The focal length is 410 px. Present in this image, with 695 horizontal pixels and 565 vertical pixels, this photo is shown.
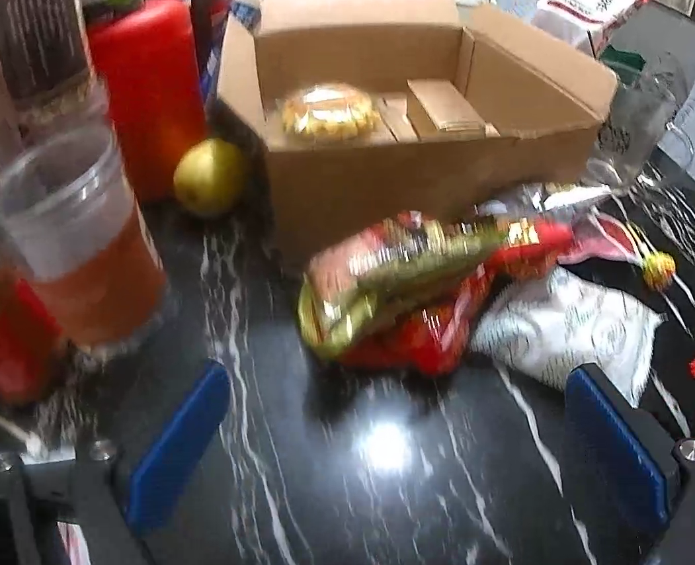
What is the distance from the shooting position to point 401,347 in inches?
7.50

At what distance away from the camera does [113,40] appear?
196mm

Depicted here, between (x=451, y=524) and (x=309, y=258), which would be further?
(x=309, y=258)

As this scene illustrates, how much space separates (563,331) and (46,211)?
0.251 metres

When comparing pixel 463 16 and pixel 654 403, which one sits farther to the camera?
pixel 463 16

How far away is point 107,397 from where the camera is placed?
199 mm

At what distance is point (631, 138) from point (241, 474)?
36.5 centimetres

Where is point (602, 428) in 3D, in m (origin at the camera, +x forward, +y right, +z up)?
(0.082, 0.062, -0.038)

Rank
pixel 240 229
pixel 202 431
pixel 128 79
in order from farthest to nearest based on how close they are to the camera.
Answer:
pixel 240 229
pixel 128 79
pixel 202 431

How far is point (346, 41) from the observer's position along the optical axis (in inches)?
14.45

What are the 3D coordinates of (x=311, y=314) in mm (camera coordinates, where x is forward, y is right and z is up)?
(174, -16, -14)

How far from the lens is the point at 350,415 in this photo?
199mm

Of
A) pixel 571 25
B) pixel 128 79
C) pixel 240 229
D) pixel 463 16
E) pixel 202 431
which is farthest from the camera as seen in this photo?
pixel 463 16

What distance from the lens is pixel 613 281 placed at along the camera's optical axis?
0.815ft

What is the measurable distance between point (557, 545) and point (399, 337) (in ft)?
0.435

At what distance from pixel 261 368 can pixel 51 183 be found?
0.150 meters

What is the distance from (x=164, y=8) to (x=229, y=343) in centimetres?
23.2

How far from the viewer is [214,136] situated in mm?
326

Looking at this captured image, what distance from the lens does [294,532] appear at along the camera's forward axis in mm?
159

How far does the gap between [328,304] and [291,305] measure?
0.077m

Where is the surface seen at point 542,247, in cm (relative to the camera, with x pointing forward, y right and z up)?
(18.4, 9.6, 1.6)

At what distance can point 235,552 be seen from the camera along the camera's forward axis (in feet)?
0.496

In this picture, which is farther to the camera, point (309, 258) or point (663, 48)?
point (663, 48)
